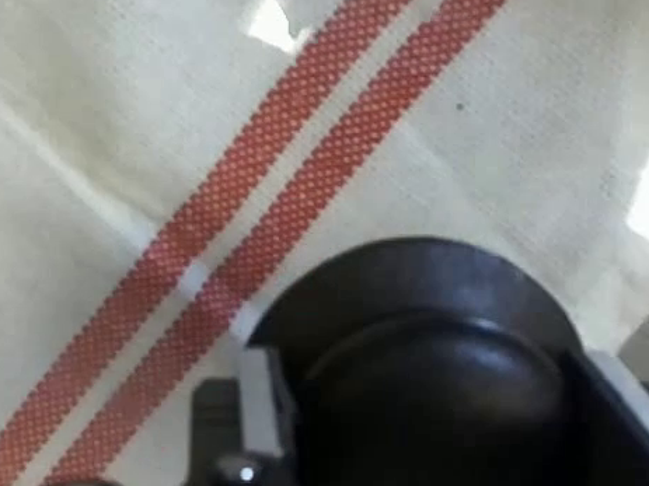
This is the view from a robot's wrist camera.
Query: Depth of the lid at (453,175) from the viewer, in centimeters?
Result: about 21.8 cm
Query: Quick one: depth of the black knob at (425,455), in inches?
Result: about 5.9 in
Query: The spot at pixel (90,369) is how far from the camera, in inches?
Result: about 8.8 in
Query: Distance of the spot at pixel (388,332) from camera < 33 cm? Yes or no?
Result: yes
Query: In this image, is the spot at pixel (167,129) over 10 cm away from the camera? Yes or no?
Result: yes
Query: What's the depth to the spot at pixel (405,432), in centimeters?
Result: about 14.9 cm
